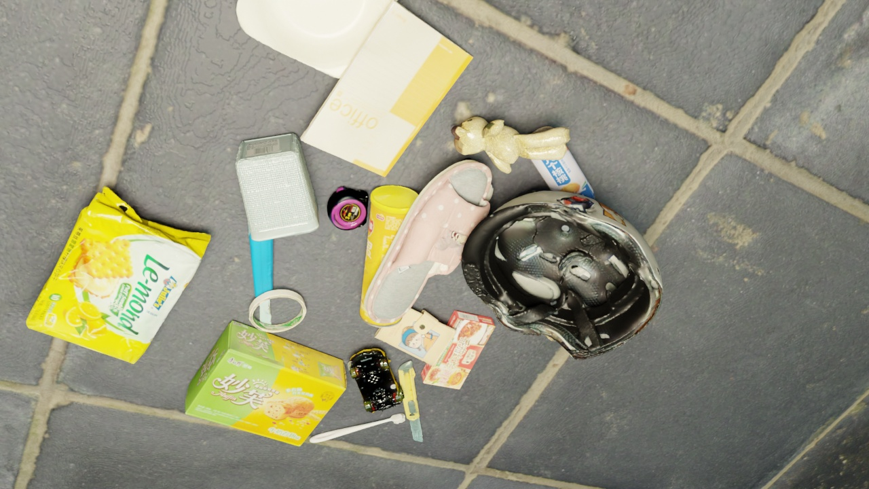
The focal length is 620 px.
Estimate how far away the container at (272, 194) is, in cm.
81.9
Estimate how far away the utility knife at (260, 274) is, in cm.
93.3
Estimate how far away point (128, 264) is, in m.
0.82
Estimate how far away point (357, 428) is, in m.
1.15
